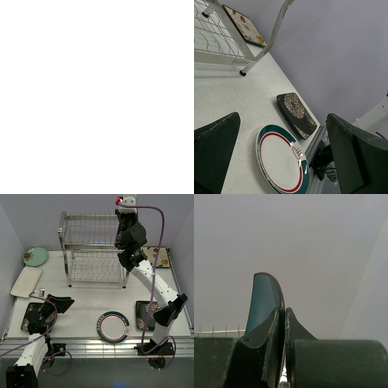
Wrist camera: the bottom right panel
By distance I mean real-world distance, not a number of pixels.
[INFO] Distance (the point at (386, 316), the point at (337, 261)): 249 mm
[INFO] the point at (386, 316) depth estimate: 528 mm
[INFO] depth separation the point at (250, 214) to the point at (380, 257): 141 mm
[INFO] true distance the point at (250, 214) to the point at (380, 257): 449 mm
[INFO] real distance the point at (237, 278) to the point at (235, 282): 14 mm
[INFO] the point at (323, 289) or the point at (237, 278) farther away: The point at (323, 289)
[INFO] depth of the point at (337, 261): 562 mm
